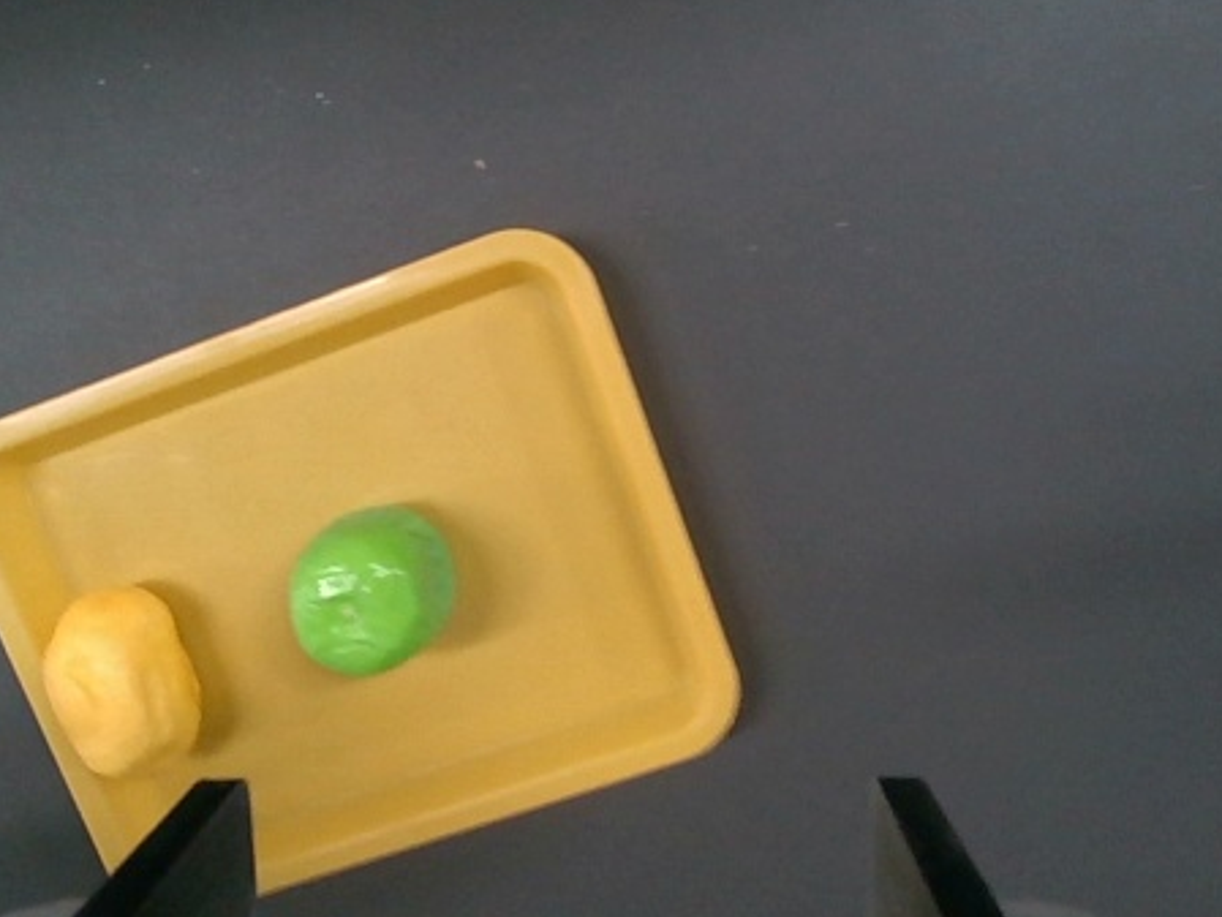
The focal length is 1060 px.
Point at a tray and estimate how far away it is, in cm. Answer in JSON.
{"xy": [455, 387], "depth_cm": 50.4}
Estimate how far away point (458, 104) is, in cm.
48.5
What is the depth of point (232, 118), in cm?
48.8
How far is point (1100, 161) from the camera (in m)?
0.48
